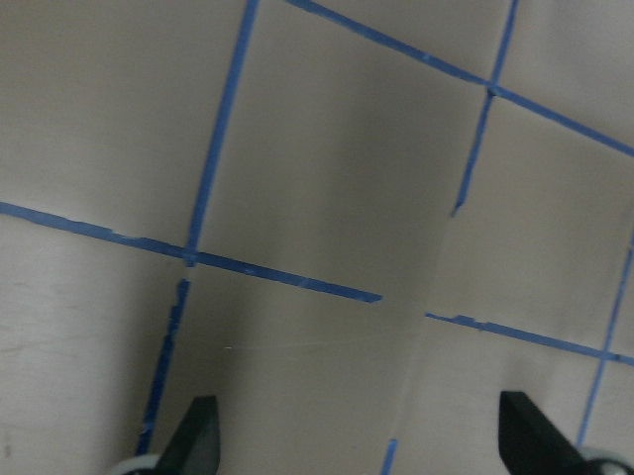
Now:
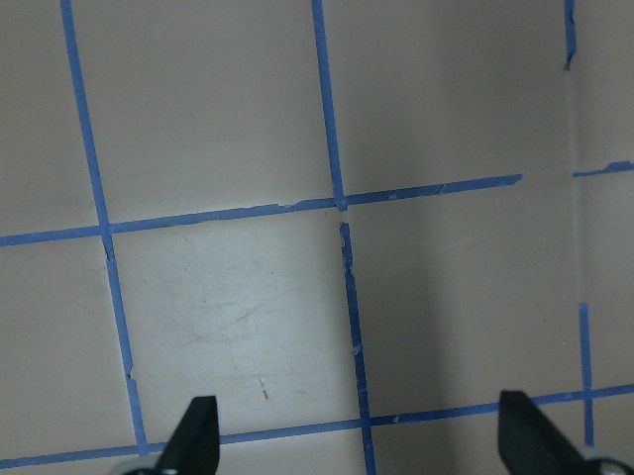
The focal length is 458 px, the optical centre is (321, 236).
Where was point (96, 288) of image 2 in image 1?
out of view
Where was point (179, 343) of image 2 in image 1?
out of view
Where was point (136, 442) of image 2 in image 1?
out of view
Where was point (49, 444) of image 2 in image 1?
out of view
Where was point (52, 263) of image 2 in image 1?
out of view
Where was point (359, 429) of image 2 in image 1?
out of view
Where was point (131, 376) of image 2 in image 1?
out of view
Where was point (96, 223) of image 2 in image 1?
out of view
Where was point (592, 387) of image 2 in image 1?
out of view
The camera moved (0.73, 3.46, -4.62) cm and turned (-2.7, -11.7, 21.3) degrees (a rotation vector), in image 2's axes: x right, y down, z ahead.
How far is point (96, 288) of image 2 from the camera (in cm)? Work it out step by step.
Same point in image 1: out of view, so can't triangulate
Depth by eye ≈ 47.4 cm
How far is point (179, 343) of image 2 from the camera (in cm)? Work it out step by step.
Same point in image 1: out of view, so can't triangulate
Depth by eye ≈ 48.3 cm
